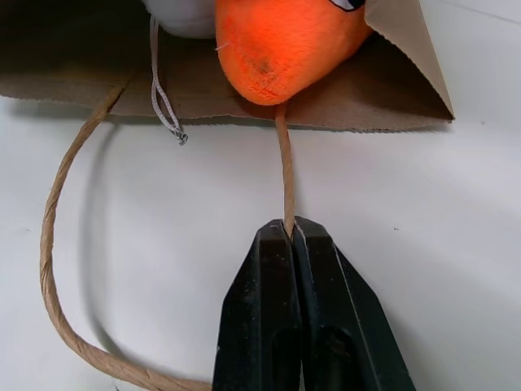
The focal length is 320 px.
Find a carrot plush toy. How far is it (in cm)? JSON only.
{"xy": [278, 45], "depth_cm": 9.5}
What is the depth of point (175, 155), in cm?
12.6
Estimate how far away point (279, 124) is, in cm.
11.5
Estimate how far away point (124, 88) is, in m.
0.13
